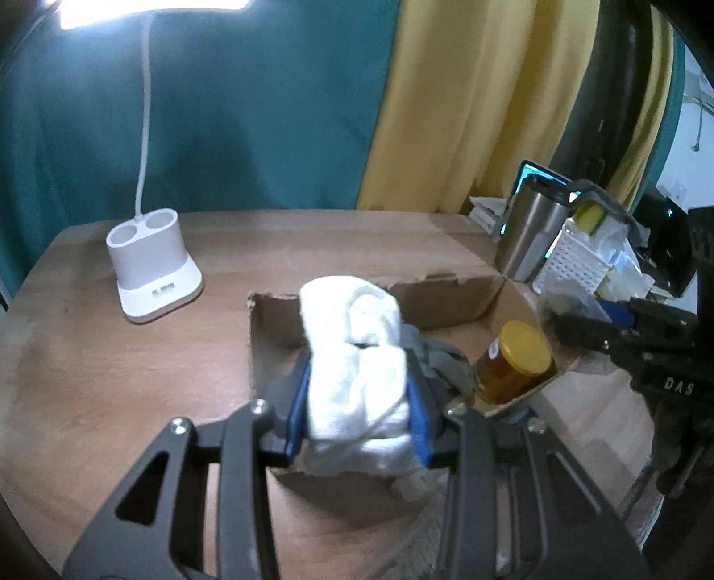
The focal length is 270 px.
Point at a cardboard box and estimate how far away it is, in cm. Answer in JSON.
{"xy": [464, 312], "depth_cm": 27.9}
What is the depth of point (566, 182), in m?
0.366
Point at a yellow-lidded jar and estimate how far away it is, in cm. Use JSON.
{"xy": [519, 355], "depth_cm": 18.7}
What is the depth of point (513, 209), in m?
0.352
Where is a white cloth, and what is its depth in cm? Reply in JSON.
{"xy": [358, 408], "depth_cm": 8.6}
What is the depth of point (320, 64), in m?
0.275
